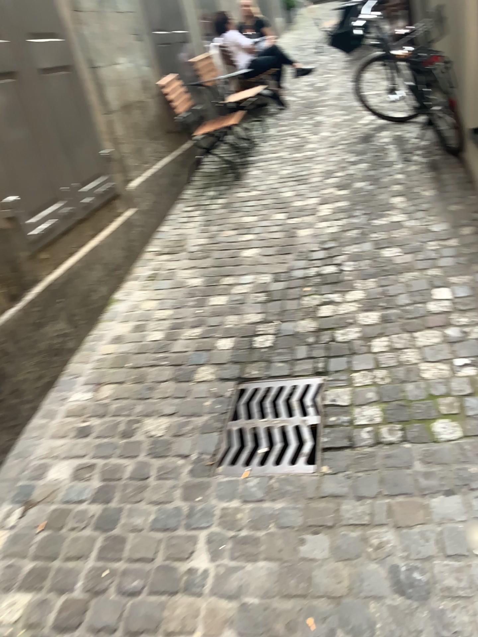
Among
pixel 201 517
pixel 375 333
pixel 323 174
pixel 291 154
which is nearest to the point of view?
pixel 201 517

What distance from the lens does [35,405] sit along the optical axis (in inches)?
92.4

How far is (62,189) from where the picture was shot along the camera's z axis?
274 cm

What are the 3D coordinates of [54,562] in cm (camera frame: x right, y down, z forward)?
(-59, 81, 171)

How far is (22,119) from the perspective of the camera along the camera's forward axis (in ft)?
8.22

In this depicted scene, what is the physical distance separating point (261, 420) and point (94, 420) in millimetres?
732

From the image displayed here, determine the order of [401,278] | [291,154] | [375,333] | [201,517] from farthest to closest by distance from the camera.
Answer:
[291,154] > [401,278] > [375,333] > [201,517]

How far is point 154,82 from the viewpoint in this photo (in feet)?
14.0

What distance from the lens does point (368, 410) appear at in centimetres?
197

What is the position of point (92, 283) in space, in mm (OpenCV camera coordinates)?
(-801, -154, 2910)

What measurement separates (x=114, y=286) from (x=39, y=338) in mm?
827

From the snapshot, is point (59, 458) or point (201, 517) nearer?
point (201, 517)

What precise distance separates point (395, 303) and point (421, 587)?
4.54ft

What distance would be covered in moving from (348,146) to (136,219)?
2225mm

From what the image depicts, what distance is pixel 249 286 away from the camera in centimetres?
301

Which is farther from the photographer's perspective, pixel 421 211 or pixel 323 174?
pixel 323 174

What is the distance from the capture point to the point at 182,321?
2836 mm

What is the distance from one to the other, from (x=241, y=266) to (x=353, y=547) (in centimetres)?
200

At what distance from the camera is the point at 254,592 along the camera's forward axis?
4.86 feet

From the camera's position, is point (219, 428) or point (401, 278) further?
point (401, 278)

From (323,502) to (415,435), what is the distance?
1.30 ft

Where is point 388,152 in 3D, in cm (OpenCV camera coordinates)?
(125, -133, 440)

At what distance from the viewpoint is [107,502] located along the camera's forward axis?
1.87 metres
